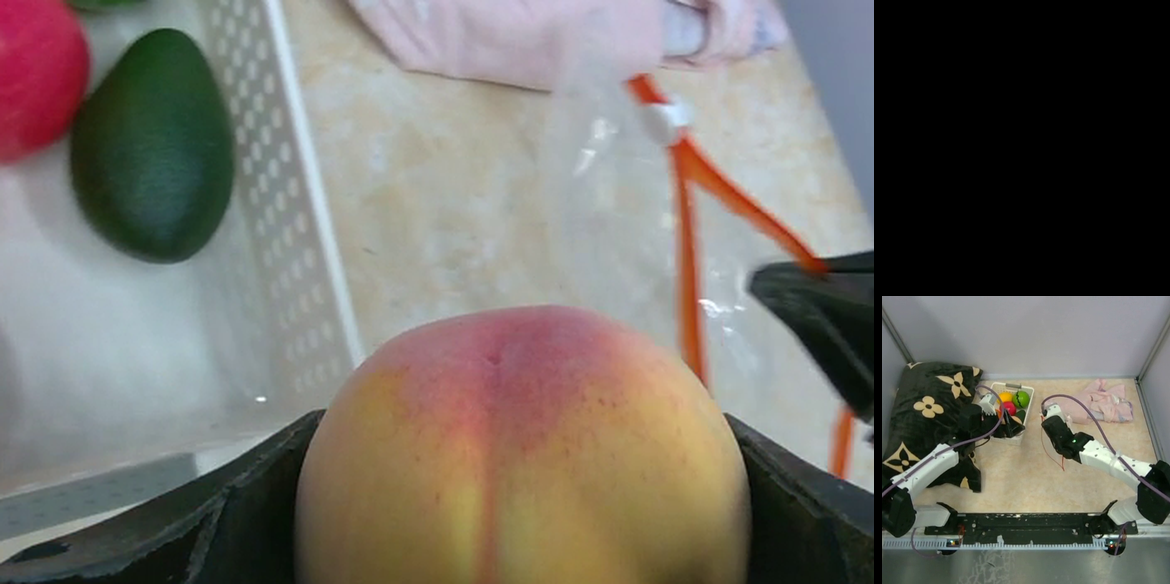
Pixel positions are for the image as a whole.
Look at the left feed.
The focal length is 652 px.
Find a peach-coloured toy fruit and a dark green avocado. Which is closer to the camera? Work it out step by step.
Peach-coloured toy fruit: at (524, 521), depth ≈ 8.7 cm
Dark green avocado: at (151, 145), depth ≈ 24.5 cm
Depths: 8.7 < 24.5
Closer to the camera: peach-coloured toy fruit
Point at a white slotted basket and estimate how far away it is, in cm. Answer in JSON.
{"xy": [295, 265], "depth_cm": 26.3}
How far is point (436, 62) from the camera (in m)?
0.384
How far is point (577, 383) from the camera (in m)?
0.097
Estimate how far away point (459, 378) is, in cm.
9.9
